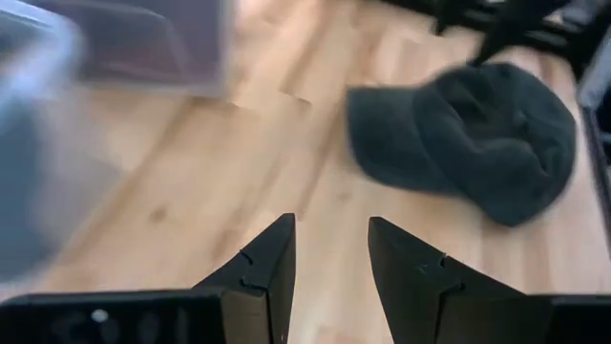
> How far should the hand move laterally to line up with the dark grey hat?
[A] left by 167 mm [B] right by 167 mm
B
